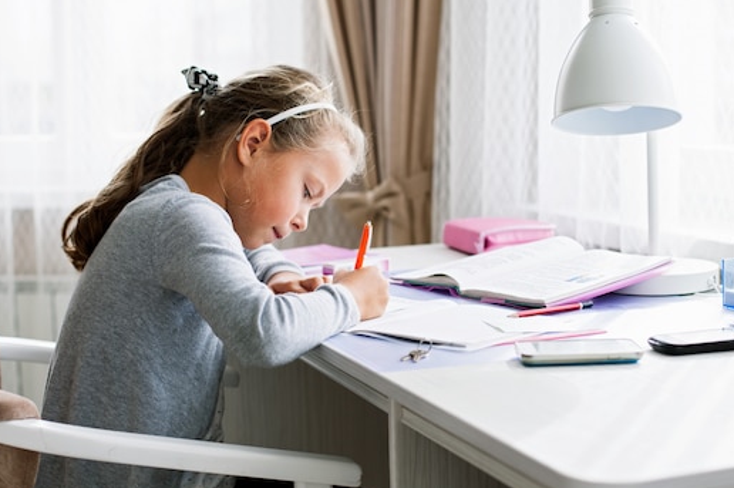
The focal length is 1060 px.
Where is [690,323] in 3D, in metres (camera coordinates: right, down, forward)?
(0.40, 0.10, 1.28)

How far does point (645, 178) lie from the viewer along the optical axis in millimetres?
1767

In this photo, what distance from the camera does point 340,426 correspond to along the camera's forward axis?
180 cm

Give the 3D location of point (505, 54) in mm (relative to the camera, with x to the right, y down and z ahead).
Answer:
(277, -377, 2105)

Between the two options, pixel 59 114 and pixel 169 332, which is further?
pixel 59 114

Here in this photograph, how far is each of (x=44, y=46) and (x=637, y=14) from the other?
54.4 inches

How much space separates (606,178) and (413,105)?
672 millimetres

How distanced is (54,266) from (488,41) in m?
1.15

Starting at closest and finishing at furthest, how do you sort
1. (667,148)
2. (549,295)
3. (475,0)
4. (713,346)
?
1. (713,346)
2. (549,295)
3. (667,148)
4. (475,0)

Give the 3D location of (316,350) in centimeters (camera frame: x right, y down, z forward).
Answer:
(-6, 13, 124)

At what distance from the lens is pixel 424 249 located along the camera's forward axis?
2012 mm

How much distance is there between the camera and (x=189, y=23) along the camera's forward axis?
246 cm

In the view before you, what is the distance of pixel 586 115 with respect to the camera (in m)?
1.59

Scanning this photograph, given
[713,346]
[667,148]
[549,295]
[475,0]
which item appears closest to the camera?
[713,346]

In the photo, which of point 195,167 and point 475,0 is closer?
point 195,167

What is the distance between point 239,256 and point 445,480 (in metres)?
0.34

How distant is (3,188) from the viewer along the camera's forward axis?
2.47m

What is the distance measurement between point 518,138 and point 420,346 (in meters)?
1.01

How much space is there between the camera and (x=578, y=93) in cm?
142

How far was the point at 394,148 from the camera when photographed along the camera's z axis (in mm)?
2438

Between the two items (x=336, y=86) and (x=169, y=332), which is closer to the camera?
(x=169, y=332)

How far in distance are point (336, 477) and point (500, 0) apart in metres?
1.27

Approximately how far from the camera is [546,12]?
6.57ft
